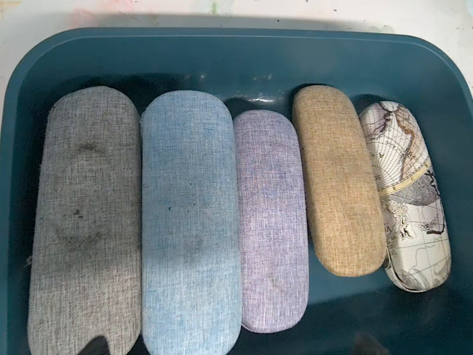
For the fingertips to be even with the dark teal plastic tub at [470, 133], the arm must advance 0.173m.
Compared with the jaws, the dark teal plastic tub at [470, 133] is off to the right.
